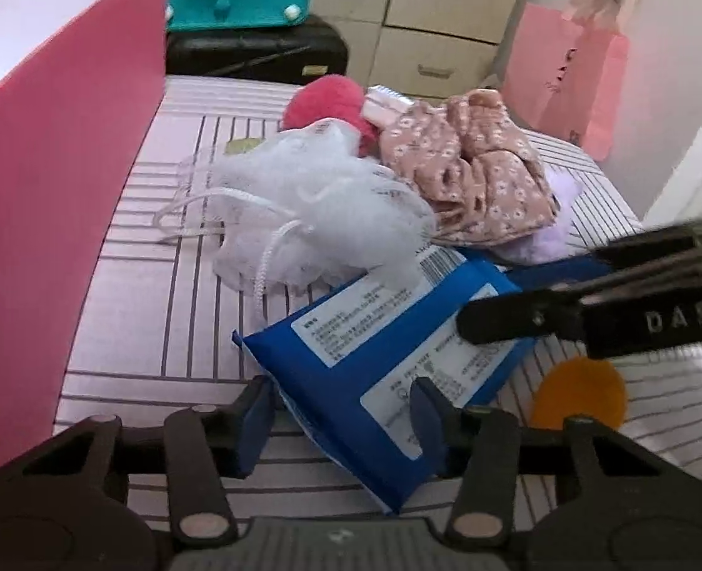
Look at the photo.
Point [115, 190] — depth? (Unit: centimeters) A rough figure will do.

It's about 21 cm away.

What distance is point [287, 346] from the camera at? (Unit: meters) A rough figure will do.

It's roughly 0.16 m from the lens.

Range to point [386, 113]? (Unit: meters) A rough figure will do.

It's about 0.26 m away.

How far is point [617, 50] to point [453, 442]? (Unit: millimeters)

Roughly 853 mm in a straight line.

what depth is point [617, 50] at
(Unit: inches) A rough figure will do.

Looks like 26 in.

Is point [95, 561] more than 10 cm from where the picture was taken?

No.

